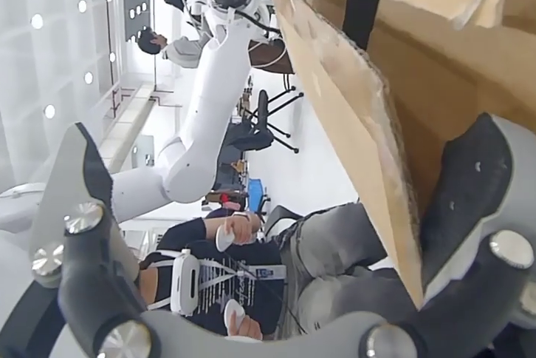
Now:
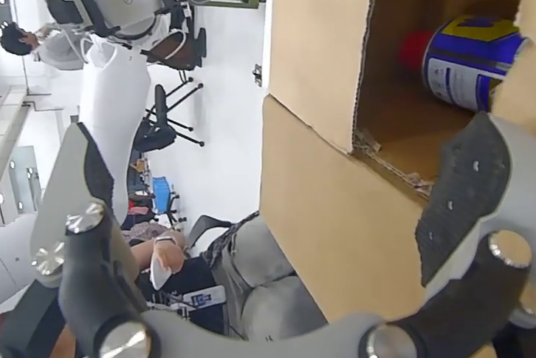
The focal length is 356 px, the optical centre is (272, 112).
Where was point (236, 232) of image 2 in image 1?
[304, 222]
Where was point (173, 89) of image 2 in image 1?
[275, 96]
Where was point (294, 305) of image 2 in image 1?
[341, 298]
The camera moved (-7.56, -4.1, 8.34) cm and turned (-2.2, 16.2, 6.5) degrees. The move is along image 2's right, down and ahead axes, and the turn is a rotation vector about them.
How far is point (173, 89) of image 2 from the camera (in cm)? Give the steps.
Match in image 1: (275, 96)
Lens distortion: small
Corrected for the turn = (275, 96) rotated by (2.2, -16.2, -6.5) degrees = (169, 87)
Shift in x = 169 - 173 = -4 px, too small to triangulate
Depth by eye ≈ 374.3 cm
